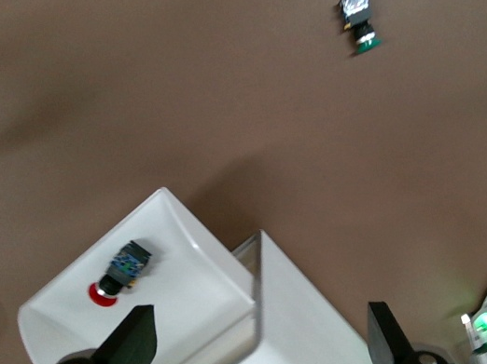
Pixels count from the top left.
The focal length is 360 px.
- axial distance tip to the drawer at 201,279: 28.9 centimetres
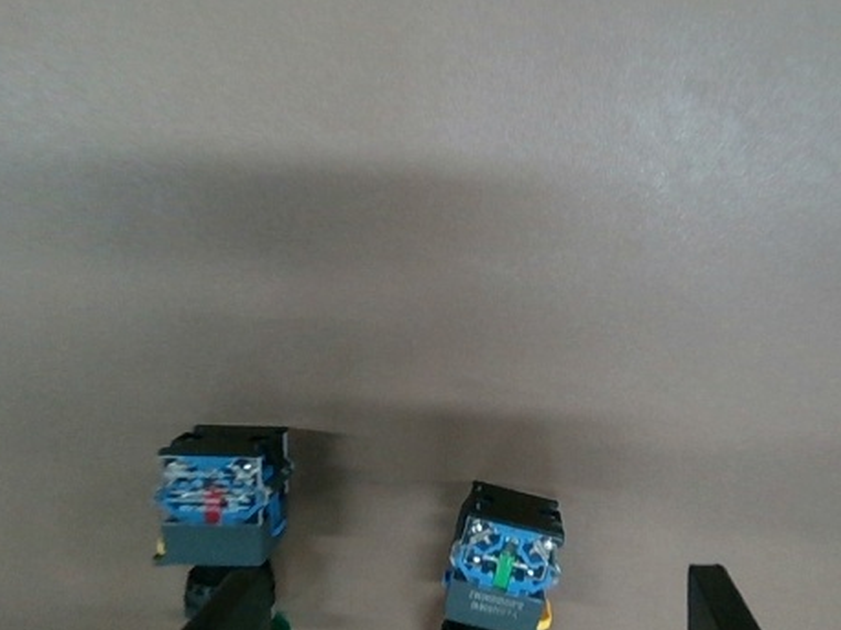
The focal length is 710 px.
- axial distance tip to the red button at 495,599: 6.6 centimetres
